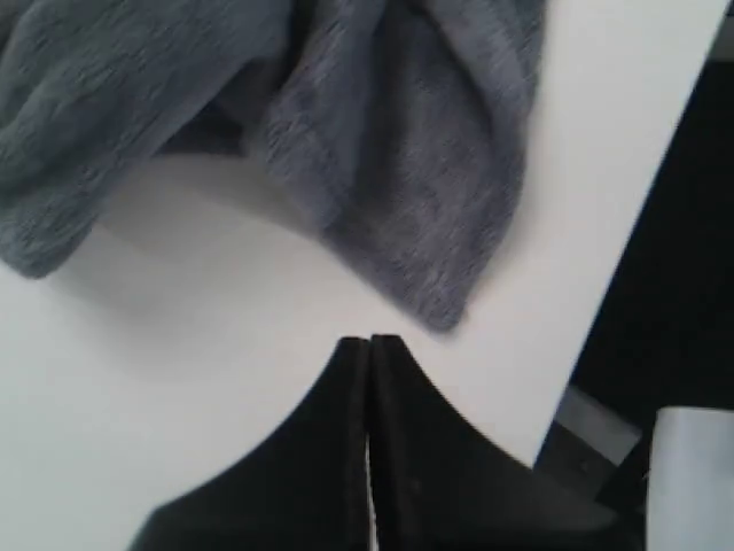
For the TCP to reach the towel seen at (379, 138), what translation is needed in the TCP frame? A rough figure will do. Go 4 millimetres right, 32 millimetres up and 144 millimetres forward.
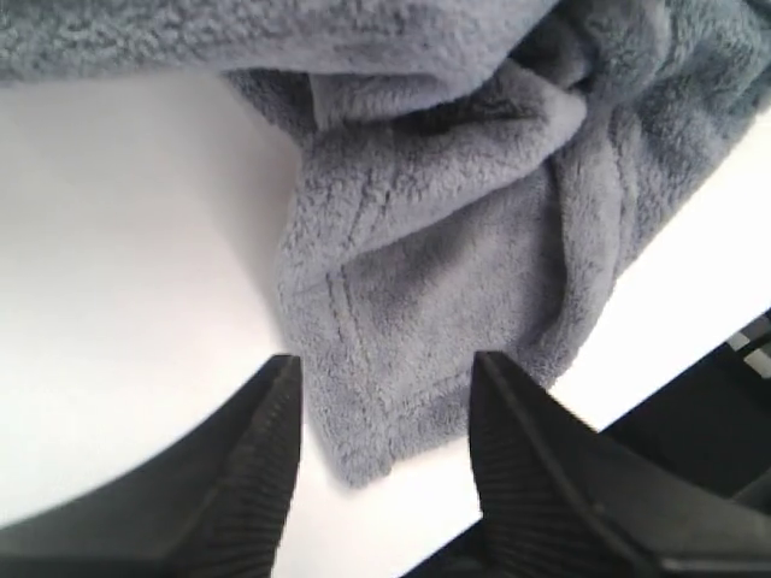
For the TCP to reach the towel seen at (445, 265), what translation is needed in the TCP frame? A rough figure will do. Go 19 millimetres right, 2 millimetres up and 84 millimetres forward.
